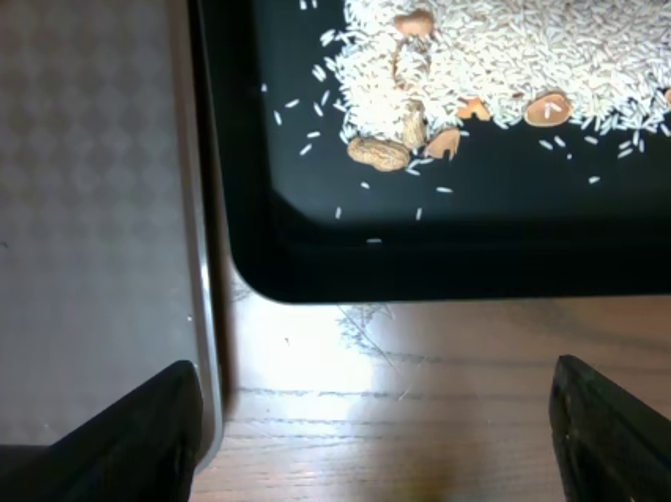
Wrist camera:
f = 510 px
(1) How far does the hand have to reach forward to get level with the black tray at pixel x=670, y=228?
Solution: 142 mm.
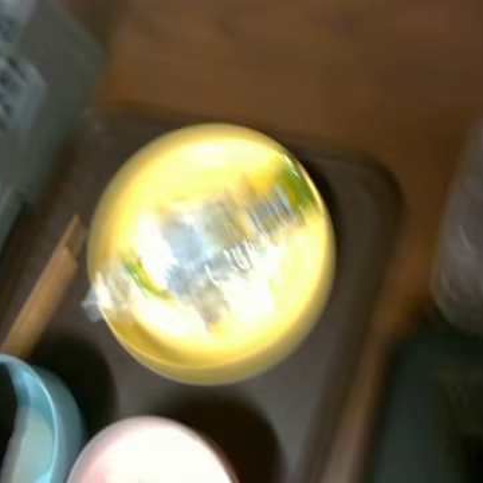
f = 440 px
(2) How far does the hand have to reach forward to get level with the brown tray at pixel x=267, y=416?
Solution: 149 mm.
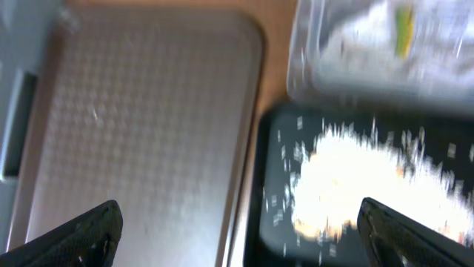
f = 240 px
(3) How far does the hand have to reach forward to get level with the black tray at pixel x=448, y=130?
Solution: 145 mm.
